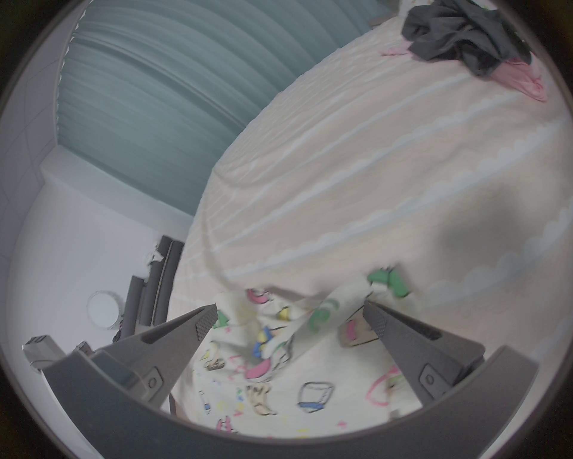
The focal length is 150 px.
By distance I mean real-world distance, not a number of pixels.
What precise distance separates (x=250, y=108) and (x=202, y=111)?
42.7 centimetres

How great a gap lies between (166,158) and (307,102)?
5.648ft

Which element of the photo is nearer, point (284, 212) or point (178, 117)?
point (284, 212)

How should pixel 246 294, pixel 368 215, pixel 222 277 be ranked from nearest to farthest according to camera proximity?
pixel 368 215 → pixel 246 294 → pixel 222 277

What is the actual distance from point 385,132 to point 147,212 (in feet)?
8.29

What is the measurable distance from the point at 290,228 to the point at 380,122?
19.4cm

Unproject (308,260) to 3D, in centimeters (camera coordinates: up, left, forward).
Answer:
(-3.4, -2.5, 16.7)

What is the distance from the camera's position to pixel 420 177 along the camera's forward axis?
0.11m

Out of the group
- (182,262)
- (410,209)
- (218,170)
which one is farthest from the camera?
(218,170)

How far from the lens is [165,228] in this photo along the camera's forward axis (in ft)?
5.98

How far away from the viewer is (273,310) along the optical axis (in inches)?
5.76

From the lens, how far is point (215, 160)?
147.2cm

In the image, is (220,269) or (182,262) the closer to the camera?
(220,269)

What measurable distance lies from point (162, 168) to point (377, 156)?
6.880 feet

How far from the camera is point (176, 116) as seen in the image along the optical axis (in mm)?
990

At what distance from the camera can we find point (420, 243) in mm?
95

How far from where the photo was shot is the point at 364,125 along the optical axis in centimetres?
18.3

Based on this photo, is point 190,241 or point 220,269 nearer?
point 220,269

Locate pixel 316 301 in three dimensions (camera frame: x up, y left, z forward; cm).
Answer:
(-6.6, -2.8, 13.4)

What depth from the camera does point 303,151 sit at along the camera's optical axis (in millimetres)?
268

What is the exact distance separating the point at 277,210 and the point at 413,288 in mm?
206

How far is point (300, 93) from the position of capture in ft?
1.52

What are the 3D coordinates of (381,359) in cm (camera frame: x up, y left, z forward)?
(-8.2, -6.1, 7.0)
